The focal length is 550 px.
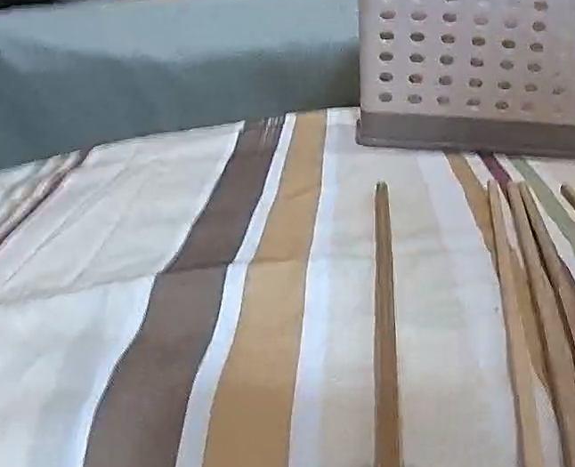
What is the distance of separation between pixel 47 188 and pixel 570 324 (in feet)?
1.13

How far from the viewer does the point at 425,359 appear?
0.17 metres

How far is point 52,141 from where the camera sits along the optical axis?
54.4 centimetres

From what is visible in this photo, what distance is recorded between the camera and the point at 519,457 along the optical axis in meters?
0.13

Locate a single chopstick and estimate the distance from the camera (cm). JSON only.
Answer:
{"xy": [389, 413], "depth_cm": 14.9}

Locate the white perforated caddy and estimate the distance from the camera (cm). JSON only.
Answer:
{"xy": [489, 57], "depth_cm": 32.1}

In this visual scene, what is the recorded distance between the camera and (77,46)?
0.50 metres

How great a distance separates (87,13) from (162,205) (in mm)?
366

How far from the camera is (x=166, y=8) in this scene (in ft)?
1.73

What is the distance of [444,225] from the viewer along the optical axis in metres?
0.25

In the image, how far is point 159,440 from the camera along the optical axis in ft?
0.49

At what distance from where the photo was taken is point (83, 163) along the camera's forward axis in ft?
1.33

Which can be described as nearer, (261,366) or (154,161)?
(261,366)

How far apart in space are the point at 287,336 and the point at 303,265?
4.8 centimetres

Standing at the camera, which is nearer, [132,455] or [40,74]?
[132,455]

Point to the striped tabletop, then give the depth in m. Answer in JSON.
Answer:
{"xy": [22, 368], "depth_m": 0.186}

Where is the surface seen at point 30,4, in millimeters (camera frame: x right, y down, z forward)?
(-335, -315, 608)

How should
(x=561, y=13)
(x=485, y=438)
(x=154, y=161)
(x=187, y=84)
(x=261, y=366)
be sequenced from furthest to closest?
1. (x=187, y=84)
2. (x=154, y=161)
3. (x=561, y=13)
4. (x=261, y=366)
5. (x=485, y=438)

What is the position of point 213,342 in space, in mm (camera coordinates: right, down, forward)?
(-26, 37, 187)

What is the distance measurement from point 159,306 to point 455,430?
12.4cm
